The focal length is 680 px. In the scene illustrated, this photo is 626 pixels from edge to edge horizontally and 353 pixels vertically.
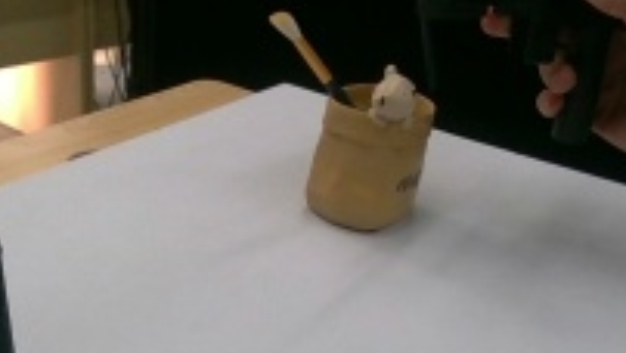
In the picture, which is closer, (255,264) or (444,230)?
(255,264)

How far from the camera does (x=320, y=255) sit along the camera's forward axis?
1.362ft

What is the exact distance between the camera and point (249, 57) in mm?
1471

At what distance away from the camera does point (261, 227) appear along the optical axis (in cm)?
43.7

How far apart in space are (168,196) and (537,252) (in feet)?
0.827

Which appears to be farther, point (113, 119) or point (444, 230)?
point (113, 119)

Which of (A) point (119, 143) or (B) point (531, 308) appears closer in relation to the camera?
(B) point (531, 308)

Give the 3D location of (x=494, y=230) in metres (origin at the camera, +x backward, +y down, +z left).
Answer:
(-0.478, 0.039, -0.126)

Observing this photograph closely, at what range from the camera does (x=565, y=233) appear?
1.603ft

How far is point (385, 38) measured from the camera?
1225 millimetres

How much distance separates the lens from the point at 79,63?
1971 mm

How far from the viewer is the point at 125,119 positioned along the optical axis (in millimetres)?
625

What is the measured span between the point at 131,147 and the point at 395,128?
0.217 meters

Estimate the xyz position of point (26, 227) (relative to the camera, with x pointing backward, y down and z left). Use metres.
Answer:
(-0.397, 0.031, 0.174)

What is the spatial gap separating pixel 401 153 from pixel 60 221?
21.8 centimetres

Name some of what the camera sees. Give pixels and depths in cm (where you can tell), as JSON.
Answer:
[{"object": "light-handled brush", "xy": [305, 44]}, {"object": "small tan pot", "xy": [367, 162], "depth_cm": 43.1}]

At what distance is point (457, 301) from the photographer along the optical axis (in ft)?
1.281

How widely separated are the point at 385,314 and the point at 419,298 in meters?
0.029
